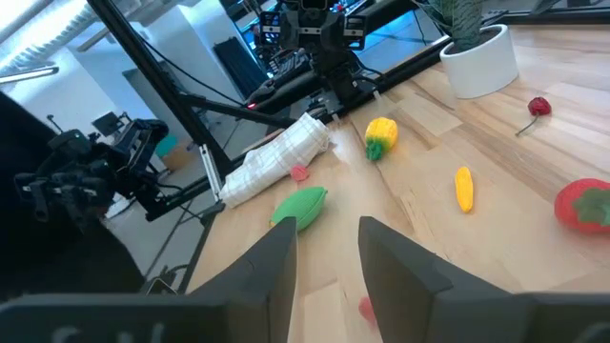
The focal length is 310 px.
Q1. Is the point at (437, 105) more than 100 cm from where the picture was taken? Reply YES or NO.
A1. NO.

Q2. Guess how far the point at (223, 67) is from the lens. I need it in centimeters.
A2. About 512.0 cm.

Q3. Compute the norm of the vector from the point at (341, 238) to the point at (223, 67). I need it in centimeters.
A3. About 527.8 cm.

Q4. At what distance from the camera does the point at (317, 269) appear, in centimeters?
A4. About 35.0 cm.

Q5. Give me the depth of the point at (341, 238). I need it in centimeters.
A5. About 37.3 cm.

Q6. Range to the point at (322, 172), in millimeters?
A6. About 548 mm.

